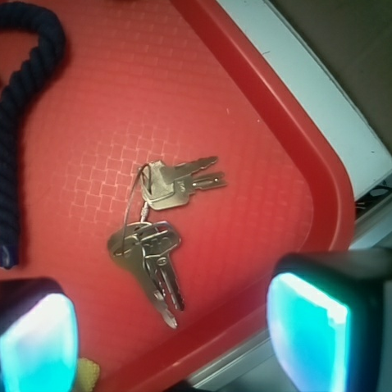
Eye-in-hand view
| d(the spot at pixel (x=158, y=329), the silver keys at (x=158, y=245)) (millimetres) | 50 |
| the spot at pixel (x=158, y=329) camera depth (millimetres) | 157 |
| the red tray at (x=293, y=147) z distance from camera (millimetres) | 168 |
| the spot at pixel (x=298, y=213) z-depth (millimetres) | 169 |
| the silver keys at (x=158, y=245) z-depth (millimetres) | 158 |
